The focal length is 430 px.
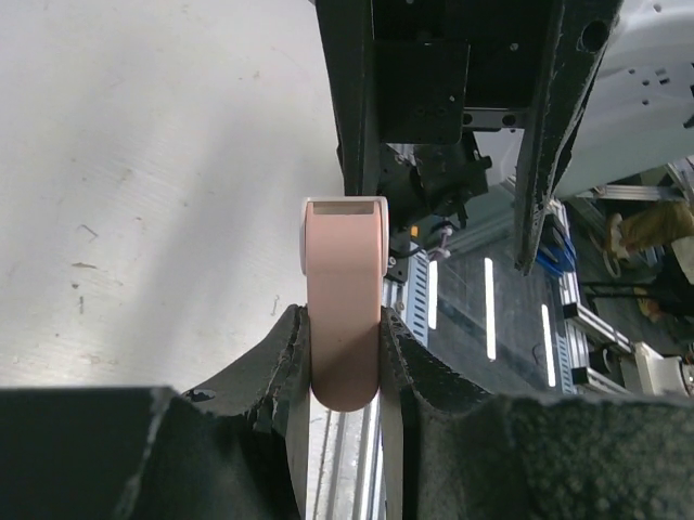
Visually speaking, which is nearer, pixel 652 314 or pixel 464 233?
pixel 464 233

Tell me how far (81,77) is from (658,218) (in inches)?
120.08

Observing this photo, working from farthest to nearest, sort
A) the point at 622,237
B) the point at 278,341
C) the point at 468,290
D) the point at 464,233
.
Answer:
the point at 622,237 → the point at 464,233 → the point at 468,290 → the point at 278,341

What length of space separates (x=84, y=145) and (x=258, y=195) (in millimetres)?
154

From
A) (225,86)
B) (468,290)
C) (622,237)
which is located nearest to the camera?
(225,86)

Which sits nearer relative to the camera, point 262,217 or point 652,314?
point 262,217

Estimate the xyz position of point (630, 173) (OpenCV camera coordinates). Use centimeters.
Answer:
(59.0, -18.9, 87.6)

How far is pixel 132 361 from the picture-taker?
30.4 cm

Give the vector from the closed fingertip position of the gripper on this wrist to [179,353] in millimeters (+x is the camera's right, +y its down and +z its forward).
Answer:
(-130, 51, 177)

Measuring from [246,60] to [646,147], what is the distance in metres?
0.754

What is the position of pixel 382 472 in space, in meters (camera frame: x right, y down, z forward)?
(0.034, 0.204, 0.413)

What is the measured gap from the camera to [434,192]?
455 millimetres

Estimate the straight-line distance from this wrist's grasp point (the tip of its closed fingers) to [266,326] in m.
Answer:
0.248

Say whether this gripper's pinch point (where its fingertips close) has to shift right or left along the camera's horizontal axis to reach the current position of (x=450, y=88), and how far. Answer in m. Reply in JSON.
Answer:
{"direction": "right", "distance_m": 0.044}

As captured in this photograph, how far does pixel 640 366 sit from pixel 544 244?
0.374 m

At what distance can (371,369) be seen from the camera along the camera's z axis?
13.1 cm

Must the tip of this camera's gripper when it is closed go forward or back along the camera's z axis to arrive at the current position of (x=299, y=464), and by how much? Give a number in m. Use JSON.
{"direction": "back", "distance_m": 0.060}

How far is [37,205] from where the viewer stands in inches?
11.72

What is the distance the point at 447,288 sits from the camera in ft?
1.912

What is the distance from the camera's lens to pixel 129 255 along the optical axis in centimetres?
32.8

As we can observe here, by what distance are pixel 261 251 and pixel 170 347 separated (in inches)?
4.88

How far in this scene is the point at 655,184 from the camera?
2.703m

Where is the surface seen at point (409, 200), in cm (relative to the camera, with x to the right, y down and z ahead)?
(7.2, -7.4, 49.7)

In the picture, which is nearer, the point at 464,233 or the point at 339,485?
the point at 339,485

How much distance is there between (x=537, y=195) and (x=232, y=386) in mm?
119

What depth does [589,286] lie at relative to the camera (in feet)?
9.443

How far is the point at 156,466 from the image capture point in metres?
0.035
